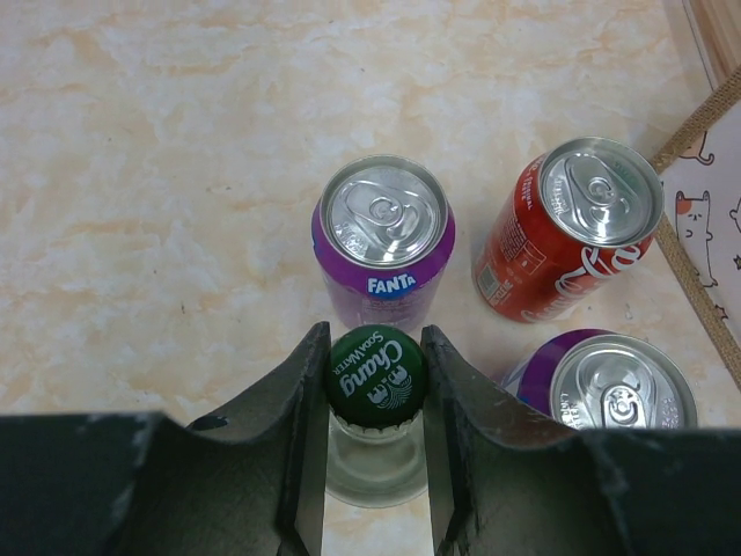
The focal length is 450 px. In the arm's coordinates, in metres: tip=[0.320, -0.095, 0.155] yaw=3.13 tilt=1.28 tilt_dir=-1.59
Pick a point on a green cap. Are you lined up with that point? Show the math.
Green cap: at (376, 373)
Where the gripper would land if lowered vertically: (381, 398)
Offset right in the image ~ -0.001 m
Offset up in the image ~ -0.018 m (as if seen from straight overhead; perspective puts the point's pixel above the landing spot)
Image right, in the arm's axes = (cos(yaw), sin(yaw)) = (cos(3.13), sin(3.13)) = (-1.000, 0.012)
Image up, in the arm's axes = (-sin(yaw), cos(yaw)) = (-0.012, -1.000)
Move = offset right * image right + offset up * image up = -0.001 * (-1.000, 0.012) + (-0.018) * (-0.012, -1.000) = (0.001, 0.018) m
Goal = tip + move = (0.320, -0.095) + (0.001, 0.018) = (0.321, -0.077) m
Distance to move = sqrt(0.001**2 + 0.018**2) = 0.018 m
Lined up (within 0.02 m)? 0.018 < 0.02, so yes
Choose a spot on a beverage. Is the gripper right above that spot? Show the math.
Beverage: at (577, 220)
Where the gripper would land if lowered vertically: (381, 398)
Offset right in the image ~ 0.082 m
Offset up in the image ~ 0.056 m
Image right, in the arm's axes = (cos(yaw), sin(yaw)) = (cos(3.13), sin(3.13)) = (-1.000, 0.012)
Image up, in the arm's axes = (-sin(yaw), cos(yaw)) = (-0.012, -1.000)
Move = offset right * image right + offset up * image up = 0.082 * (-1.000, 0.012) + 0.056 * (-0.012, -1.000) = (-0.083, -0.055) m
Goal = tip + move = (0.320, -0.095) + (-0.083, -0.055) = (0.237, -0.150) m
Distance to move = sqrt((-0.083)**2 + (-0.055)**2) = 0.100 m
Lined up (within 0.02 m)? 0.100 >= 0.02, so no
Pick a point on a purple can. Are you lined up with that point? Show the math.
Purple can: at (382, 220)
Where the gripper would land if lowered vertically: (381, 398)
Offset right in the image ~ 0.001 m
Offset up in the image ~ 0.056 m
Image right, in the arm's axes = (cos(yaw), sin(yaw)) = (cos(3.13), sin(3.13)) = (-1.000, 0.012)
Image up, in the arm's axes = (-sin(yaw), cos(yaw)) = (-0.012, -1.000)
Move = offset right * image right + offset up * image up = 0.001 * (-1.000, 0.012) + 0.056 * (-0.012, -1.000) = (-0.002, -0.056) m
Goal = tip + move = (0.320, -0.095) + (-0.002, -0.056) = (0.318, -0.151) m
Distance to move = sqrt((-0.002)**2 + (-0.056)**2) = 0.056 m
Lined up (within 0.02 m)? 0.056 >= 0.02, so no
